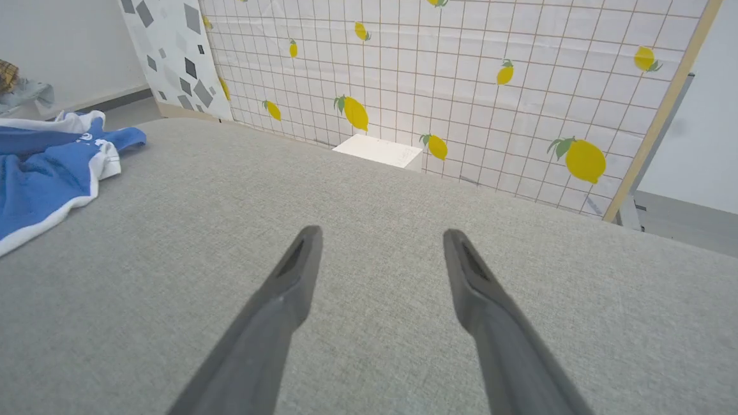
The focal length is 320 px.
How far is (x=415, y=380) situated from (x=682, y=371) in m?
0.13

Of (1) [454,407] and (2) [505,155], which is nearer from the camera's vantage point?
(1) [454,407]

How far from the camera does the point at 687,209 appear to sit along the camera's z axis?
0.75m

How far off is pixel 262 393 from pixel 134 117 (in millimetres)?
1853

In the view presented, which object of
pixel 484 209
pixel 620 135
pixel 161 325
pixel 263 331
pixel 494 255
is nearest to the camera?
pixel 263 331

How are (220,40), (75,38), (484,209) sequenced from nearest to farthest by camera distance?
(484,209) < (220,40) < (75,38)

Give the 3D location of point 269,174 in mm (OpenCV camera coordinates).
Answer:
(-98, -32, 312)

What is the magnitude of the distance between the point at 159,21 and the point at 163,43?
79mm

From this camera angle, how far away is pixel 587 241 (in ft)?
0.76

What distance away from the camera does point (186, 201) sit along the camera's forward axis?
27.1 centimetres

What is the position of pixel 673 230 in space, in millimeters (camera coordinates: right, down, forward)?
(744, 57, 740)

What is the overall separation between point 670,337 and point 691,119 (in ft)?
2.58

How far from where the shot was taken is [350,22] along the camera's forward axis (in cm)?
75.7

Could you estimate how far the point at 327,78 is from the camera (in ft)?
2.88

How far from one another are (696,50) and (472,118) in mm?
388

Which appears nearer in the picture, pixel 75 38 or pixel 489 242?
pixel 489 242

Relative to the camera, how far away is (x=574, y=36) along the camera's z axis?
556mm

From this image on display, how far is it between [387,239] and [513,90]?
0.58 meters

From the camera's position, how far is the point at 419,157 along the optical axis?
2.750ft

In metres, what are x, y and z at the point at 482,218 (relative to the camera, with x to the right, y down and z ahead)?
(0.092, 0.008, 0.253)

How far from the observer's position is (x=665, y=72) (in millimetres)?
513

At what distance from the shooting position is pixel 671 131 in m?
0.69

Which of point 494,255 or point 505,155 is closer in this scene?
point 494,255
